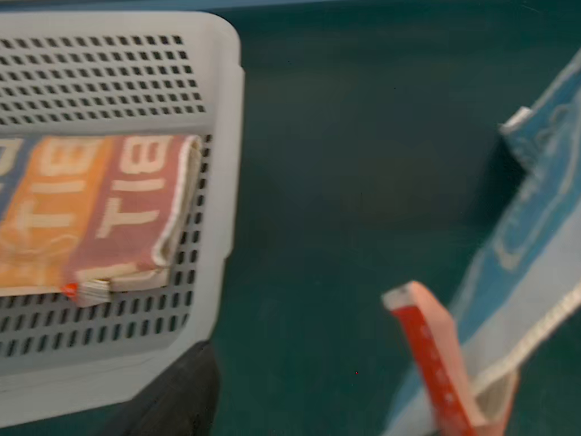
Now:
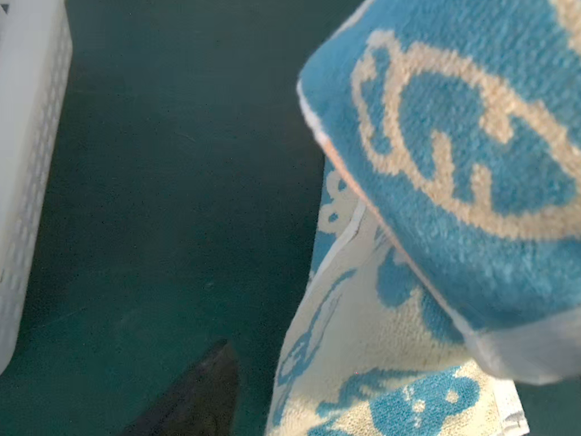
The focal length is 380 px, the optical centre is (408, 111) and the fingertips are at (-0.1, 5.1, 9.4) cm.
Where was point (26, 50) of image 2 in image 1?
[228, 131]
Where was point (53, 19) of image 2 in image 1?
[239, 112]
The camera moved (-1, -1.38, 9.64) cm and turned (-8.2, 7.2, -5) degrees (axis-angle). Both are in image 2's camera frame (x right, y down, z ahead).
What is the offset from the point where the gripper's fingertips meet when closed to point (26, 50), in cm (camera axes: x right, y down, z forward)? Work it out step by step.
Match in image 1: (228, 131)
Lens distortion: small
With the camera's turn undone = (228, 131) rotated by (8.2, -7.2, 5) degrees = (165, 57)
Shift in x = 165 - 26 = 139 px
Pixels from centre = 165 - 408 = -243 px
Depth = (focal length * move right - pixels from centre * move ahead) / shift = (380 * (-1) - (-243) * 9.64) / 139 = (-380 - (-2342.52)) / 139 = 1962.52 / 139 = 14.1 cm
Right of the camera = (x - centre x) * depth / focal length = (26 - 408) * 14.1 / 380 = -14.2 cm
Down from the camera = (y - centre y) * depth / focal length = (50 - 111) * 14.1 / 380 = -2.3 cm
Offset = (right, down, depth) - fingertips = (-14.2, -2.3, 14.1) - (-0.1, 5.1, 9.4) = (-14.1, -7.4, 4.7) cm
Between the fingers? no
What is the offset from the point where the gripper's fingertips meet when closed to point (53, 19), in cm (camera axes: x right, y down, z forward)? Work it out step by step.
Match in image 1: (239, 112)
Lens distortion: small
With the camera's turn undone = (239, 112) rotated by (8.2, -7.2, 5) degrees = (178, 37)
Shift in x = 178 - 53 = 125 px
Pixels from centre = 178 - 408 = -230 px
Depth = (focal length * move right - pixels from centre * move ahead) / shift = (380 * (-1) - (-230) * 9.64) / 125 = (-380 - (-2217.2)) / 125 = 1837.2 / 125 = 14.7 cm
Right of the camera ~ -13.8 cm
Down from the camera ~ -3.4 cm
Offset = (right, down, depth) - fingertips = (-13.8, -3.4, 14.7) - (-0.1, 5.1, 9.4) = (-13.7, -8.5, 5.3) cm
Between the fingers? no
